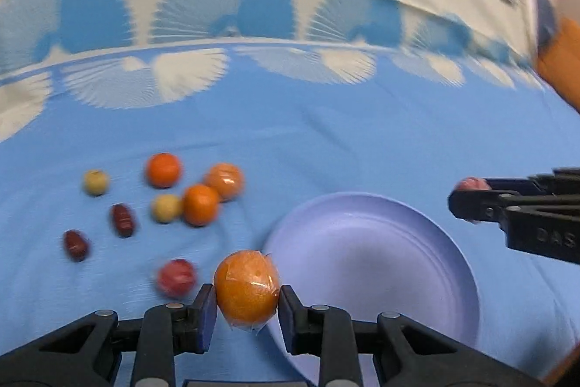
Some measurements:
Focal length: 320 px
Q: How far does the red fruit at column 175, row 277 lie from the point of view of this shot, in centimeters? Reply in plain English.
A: Measured from the camera, the red fruit at column 175, row 277 is 24.5 cm away.
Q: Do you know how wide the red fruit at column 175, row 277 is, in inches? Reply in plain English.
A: From the image, the width of the red fruit at column 175, row 277 is estimated at 1.3 in.
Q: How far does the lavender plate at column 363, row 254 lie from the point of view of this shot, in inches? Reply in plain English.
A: Along the camera's viewing axis, the lavender plate at column 363, row 254 is 11.4 in out.
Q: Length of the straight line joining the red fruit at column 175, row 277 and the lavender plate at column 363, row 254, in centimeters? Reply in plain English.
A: A string stretched from the red fruit at column 175, row 277 to the lavender plate at column 363, row 254 would measure 17.1 cm.
